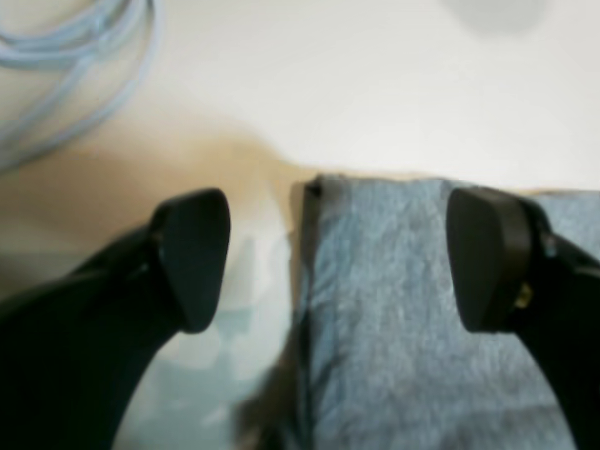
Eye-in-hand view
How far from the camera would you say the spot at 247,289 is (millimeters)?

177 mm

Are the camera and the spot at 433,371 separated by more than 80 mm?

yes

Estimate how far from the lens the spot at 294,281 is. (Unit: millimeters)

178 mm

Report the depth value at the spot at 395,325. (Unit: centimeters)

18.0 cm

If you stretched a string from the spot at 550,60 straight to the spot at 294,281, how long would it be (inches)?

8.0 in

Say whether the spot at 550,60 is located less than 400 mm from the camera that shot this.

yes

